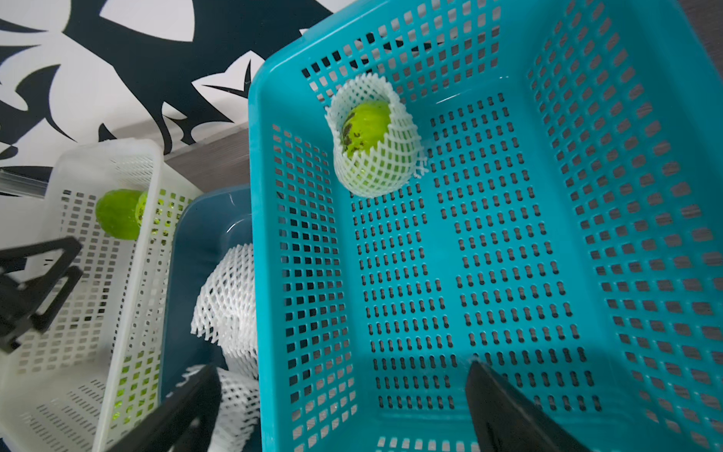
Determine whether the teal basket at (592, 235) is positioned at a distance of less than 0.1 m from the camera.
No.
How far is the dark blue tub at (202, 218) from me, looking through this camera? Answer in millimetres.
302 mm.
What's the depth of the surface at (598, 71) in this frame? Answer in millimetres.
166 mm.
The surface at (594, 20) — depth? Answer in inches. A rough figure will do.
6 in.
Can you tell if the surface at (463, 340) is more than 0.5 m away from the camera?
No.
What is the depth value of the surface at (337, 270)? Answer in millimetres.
264 mm.
